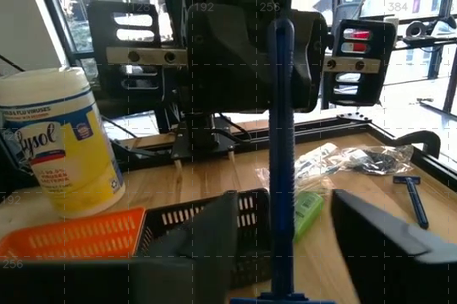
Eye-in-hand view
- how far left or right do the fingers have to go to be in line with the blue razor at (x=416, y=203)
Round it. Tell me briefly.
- Should be 20 cm to the right.
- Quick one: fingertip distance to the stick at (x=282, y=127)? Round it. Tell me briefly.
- approx 3 cm
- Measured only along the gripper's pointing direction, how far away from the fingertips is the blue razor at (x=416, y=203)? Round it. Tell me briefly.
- Around 23 cm to go.
